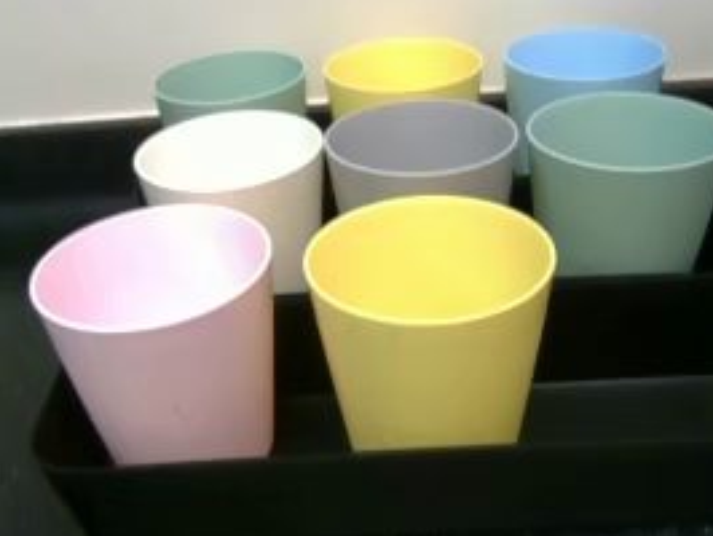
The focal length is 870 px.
Is pulling the yellow cup seen at (424, 263) to the right in the photo a way to move it away from the pink cup seen at (151, 288)? yes
Would cropping away the left half of this picture keep the pink cup seen at (151, 288) in view? no
Measured horizontally, which is nearer the right border of the photo: the mint cup seen at (625, 146) or the yellow cup seen at (424, 263)? the mint cup
Would the test x > width / 2 evaluate to true for the tray seen at (698, 400)? yes
Cropping slivers off the image's lower edge, which object is lost sooner, the yellow cup seen at (424, 263) or the mint cup seen at (625, 146)? the yellow cup
